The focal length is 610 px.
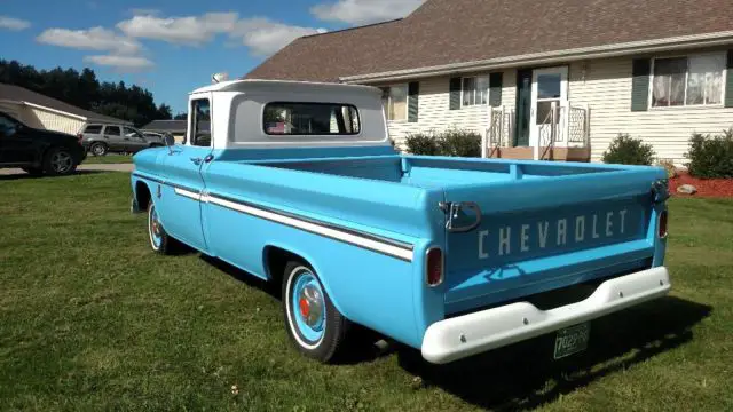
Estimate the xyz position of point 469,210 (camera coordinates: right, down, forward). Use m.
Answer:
(0.47, 0.02, 2.79)

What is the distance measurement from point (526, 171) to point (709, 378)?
186cm

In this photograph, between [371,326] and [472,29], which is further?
[472,29]

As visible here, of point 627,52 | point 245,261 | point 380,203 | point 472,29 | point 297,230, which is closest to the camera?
point 380,203

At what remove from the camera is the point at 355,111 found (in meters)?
5.67

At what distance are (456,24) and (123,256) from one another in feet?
49.2

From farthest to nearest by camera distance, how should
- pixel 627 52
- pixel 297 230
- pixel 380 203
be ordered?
pixel 627 52 > pixel 297 230 > pixel 380 203

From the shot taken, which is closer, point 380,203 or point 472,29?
point 380,203

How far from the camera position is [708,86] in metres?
12.4

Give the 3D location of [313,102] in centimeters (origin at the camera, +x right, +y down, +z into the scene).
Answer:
(-46, -90, 534)

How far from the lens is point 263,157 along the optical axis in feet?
16.4

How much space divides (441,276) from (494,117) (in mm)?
13320

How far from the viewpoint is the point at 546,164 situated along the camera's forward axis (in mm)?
4508

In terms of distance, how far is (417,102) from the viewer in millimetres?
18406

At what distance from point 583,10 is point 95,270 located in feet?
45.5

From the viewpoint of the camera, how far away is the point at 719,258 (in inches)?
241

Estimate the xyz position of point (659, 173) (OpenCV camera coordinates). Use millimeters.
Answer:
(1747, -195, 3670)

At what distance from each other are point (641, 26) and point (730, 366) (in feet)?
38.3

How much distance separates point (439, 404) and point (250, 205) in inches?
68.4

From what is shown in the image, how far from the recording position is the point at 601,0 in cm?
1565

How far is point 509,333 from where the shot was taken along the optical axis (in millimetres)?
2760

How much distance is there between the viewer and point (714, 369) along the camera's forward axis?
3541mm
